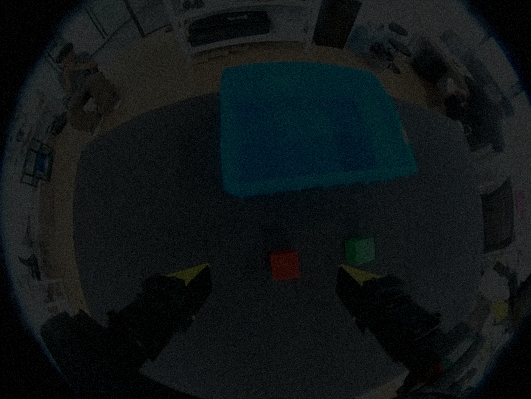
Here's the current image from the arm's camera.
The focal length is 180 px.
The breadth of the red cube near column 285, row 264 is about 3.1 cm.
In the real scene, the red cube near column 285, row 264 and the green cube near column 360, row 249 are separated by 9.2 cm, point to point.
